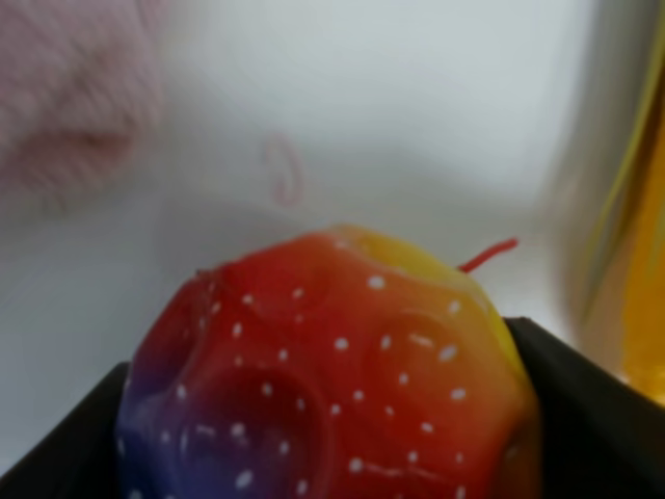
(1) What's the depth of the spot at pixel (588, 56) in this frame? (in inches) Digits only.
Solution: 5.1
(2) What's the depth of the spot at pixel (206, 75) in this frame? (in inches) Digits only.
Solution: 5.1
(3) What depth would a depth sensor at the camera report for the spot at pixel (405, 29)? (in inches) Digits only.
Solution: 5.0
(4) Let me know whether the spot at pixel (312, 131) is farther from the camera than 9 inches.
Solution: no
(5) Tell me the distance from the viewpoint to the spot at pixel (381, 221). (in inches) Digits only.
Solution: 5.3
